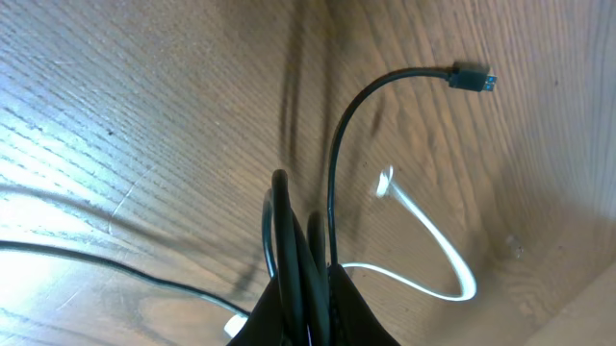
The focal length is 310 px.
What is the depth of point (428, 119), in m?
0.248
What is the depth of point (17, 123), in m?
0.139
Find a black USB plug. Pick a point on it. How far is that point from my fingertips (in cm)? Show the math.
Where the fingertips would meet: at (307, 283), depth: about 9.5 cm
Black USB plug: at (469, 78), depth: about 24.2 cm
Forward = object depth - fingertip depth = 24.2 - 9.5 = 14.7 cm
Right of the fingertips: about 12.4 cm
Down from the fingertips: about -10.8 cm
Total distance = sqrt(forward^2 + right^2 + down^2) = sqrt(14.7^2 + 12.4^2 + (-10.8)^2) = 22.1 cm
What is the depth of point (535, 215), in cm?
42.7
